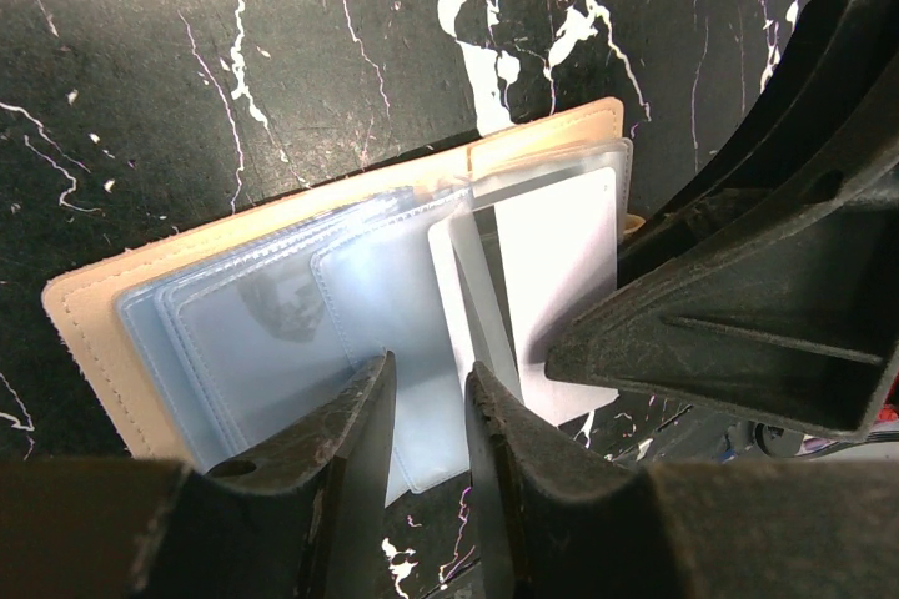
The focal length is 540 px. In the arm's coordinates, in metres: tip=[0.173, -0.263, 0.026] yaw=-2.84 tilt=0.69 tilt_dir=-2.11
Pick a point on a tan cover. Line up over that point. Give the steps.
Tan cover: pixel (80, 293)
Spot straight below the gripper: (419, 364)
Offset right in the picture ≈ -0.074 m
Offset up in the picture ≈ 0.036 m
Picture right, in the arm's axes = (cos(yaw), sin(yaw)) = (cos(-2.84), sin(-2.84)) = (-0.955, -0.297)
Picture up, in the arm's axes = (-sin(yaw), cos(yaw)) = (0.297, -0.955)
Move = offset right * picture right + offset up * picture up = -0.074 * (-0.955, -0.297) + 0.036 * (0.297, -0.955) = (0.081, -0.012) m
Goal = tip + move = (0.173, -0.263) + (0.081, -0.012) = (0.254, -0.275) m
Distance to move = sqrt(0.081^2 + (-0.012)^2) = 0.082 m
Lined up already (within 0.02 m)? 0.082 >= 0.02, so no
